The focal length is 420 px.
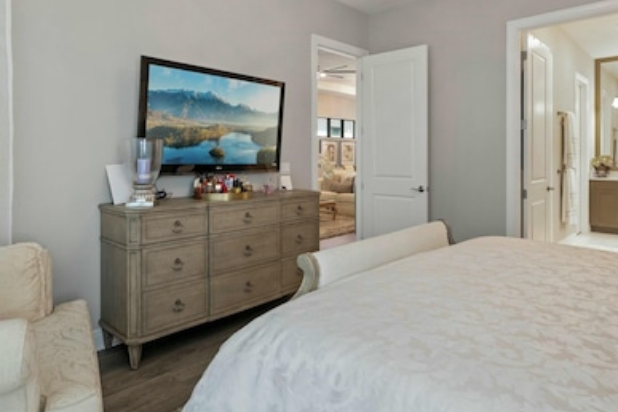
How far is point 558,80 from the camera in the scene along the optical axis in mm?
4936

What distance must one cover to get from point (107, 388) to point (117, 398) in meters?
0.13

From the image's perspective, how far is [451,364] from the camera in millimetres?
1010

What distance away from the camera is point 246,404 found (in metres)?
1.23

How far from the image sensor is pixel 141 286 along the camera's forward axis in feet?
7.82

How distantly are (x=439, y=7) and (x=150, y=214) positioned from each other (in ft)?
10.6

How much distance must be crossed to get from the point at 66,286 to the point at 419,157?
2970 millimetres

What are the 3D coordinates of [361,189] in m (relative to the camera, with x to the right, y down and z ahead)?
(0.54, -0.20, 4.36)

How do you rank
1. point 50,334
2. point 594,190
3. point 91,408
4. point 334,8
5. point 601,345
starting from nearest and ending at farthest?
point 601,345
point 91,408
point 50,334
point 334,8
point 594,190

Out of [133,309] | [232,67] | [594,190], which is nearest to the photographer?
[133,309]

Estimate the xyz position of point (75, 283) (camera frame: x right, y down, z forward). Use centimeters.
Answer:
(-140, 45, 257)

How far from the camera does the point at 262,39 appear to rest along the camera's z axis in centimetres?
340

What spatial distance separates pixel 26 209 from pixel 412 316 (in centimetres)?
218

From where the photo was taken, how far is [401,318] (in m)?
1.26

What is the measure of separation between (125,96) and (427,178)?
264 cm

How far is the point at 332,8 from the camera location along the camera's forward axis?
156 inches

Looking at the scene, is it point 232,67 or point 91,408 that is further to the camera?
point 232,67

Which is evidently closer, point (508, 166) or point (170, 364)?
point (170, 364)

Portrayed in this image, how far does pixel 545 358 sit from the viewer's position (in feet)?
3.40

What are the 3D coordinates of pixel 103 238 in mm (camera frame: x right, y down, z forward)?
(-1269, 186, 2616)

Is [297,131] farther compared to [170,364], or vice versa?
[297,131]

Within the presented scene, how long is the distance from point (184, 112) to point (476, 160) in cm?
253

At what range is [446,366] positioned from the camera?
1004mm
